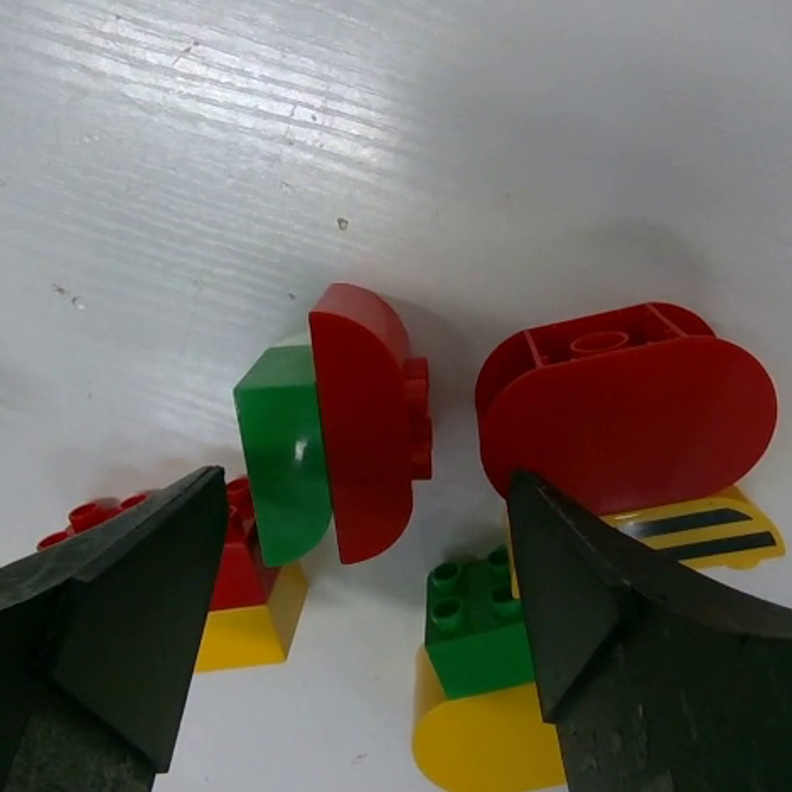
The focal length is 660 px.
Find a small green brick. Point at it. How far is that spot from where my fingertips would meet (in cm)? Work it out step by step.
Where the fingertips would meet: at (364, 485), depth ~ 14.9 cm
Small green brick: at (474, 631), depth ~ 16.8 cm
Ahead = object depth - fingertip depth = 16.8 - 14.9 = 1.9 cm
Right of the fingertips ~ 2.7 cm
Down from the fingertips ~ 4.0 cm
Straight-line distance = sqrt(ahead**2 + right**2 + down**2) = sqrt(1.9**2 + 2.7**2 + 4.0**2) = 5.2 cm
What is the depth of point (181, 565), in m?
0.12
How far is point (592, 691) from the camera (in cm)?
8.7
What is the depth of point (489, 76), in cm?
14.8
